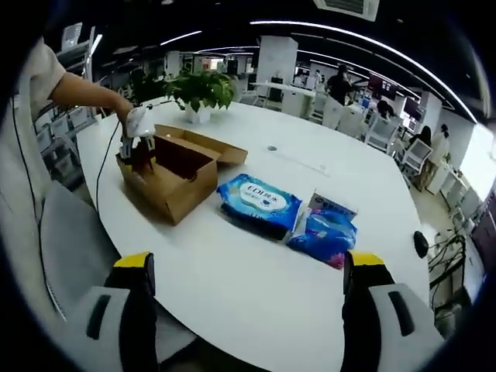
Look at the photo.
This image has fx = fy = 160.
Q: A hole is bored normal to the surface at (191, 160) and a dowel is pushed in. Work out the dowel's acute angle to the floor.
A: 10°
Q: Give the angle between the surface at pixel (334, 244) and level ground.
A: 61°
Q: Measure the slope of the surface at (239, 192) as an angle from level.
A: 7°
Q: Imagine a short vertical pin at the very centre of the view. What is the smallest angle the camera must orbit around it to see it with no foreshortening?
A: 41°
